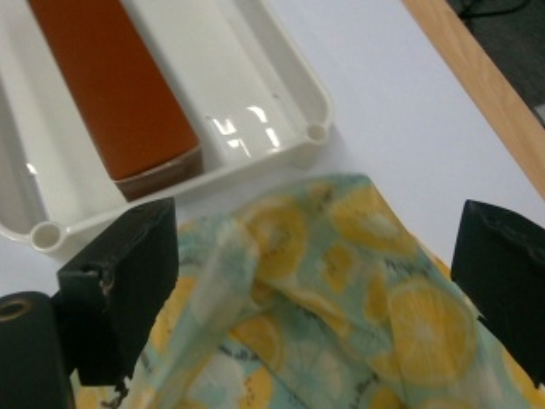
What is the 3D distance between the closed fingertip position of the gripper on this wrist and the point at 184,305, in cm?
6.1

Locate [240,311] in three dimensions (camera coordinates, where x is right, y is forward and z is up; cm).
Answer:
(-1.3, 15.7, -4.5)

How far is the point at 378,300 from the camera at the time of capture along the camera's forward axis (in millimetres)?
206

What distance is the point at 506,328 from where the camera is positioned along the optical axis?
7.6cm

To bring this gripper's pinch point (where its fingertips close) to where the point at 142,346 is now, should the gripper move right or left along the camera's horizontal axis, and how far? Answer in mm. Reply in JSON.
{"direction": "left", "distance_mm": 37}

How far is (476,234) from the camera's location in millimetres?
85

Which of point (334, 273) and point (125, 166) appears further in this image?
point (334, 273)

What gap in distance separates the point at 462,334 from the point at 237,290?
0.361ft

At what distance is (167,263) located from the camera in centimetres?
8.8

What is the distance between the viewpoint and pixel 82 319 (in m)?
0.064

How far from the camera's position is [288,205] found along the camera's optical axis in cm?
16.9

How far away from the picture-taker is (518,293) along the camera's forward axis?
0.237 feet

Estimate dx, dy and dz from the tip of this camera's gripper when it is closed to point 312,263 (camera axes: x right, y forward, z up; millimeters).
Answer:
(12, 98, -27)

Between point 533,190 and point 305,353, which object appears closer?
point 305,353

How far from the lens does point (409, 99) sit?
1.024 ft

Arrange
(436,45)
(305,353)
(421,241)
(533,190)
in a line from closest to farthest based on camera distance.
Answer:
(305,353), (421,241), (533,190), (436,45)

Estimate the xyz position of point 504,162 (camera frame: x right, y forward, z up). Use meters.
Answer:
(0.196, 0.307, 0.035)

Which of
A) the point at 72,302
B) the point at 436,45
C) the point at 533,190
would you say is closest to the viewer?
the point at 72,302

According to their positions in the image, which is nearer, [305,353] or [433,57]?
[305,353]

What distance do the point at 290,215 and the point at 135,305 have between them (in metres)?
0.143

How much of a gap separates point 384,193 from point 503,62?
1.397 meters

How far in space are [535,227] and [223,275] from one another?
0.104m

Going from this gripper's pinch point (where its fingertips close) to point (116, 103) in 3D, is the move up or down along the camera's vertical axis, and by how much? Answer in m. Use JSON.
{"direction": "up", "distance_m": 0.060}

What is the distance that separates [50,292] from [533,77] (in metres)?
1.643

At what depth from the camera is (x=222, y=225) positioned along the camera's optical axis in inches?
6.03

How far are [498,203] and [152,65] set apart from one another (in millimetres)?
273

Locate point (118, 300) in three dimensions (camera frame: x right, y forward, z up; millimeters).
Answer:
(-27, 66, -17)
